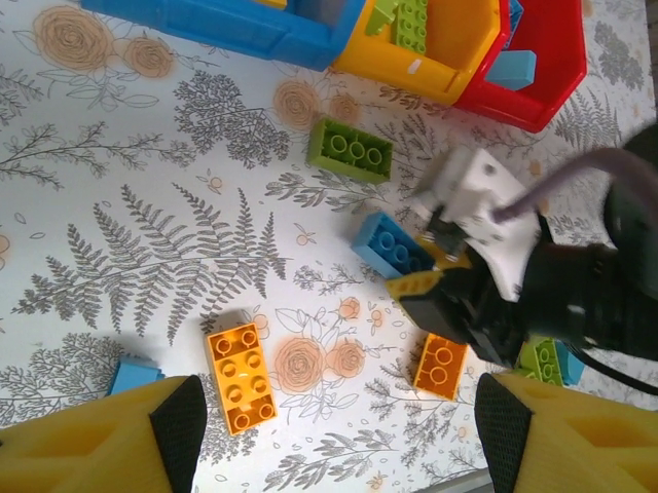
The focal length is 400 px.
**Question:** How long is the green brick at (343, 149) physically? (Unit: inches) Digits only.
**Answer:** 2.6

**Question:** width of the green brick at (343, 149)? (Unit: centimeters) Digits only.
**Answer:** 3.6

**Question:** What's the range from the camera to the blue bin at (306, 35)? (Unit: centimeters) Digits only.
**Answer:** 25.3

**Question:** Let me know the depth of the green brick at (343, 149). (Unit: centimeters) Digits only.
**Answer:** 29.8

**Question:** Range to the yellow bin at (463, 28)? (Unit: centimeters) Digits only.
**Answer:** 33.7

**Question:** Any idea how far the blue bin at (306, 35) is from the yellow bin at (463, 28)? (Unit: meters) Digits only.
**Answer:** 0.161

